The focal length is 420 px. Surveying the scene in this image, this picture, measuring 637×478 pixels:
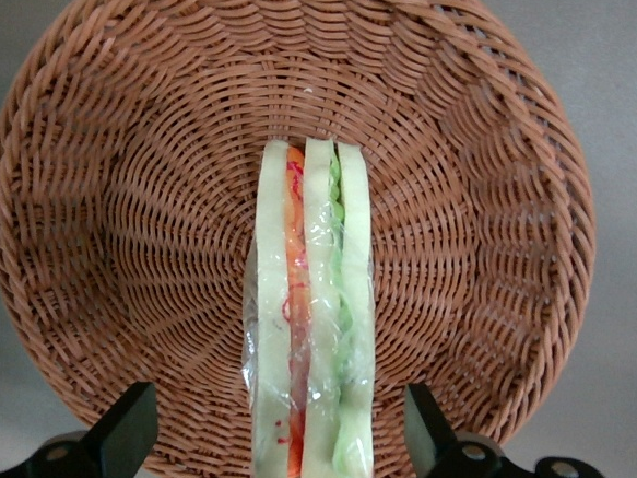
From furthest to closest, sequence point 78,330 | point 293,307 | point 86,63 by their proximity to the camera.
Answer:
1. point 78,330
2. point 86,63
3. point 293,307

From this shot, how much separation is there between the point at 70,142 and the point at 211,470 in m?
0.203

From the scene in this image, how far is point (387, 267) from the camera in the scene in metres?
0.233

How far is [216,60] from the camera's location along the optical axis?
21.7cm

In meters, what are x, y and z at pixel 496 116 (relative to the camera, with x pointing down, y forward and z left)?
(-0.051, 0.179, -0.075)

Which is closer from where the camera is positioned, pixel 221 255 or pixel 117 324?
pixel 221 255

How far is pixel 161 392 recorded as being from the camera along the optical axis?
0.874 feet

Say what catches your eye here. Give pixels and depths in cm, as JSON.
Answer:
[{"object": "basket", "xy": [95, 205], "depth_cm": 24.6}]

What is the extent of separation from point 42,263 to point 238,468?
16.6cm

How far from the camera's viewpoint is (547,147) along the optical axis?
168mm

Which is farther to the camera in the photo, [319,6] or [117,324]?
[117,324]

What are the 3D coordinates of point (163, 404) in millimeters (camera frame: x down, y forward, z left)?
(105, 263, 98)

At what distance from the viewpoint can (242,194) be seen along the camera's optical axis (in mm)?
232

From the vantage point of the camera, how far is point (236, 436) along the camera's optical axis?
26.6 centimetres

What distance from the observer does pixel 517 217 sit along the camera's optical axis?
0.656ft

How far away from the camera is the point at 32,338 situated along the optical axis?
22.9 cm

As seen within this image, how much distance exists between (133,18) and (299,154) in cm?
9.1

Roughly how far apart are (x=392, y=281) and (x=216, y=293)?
0.104m
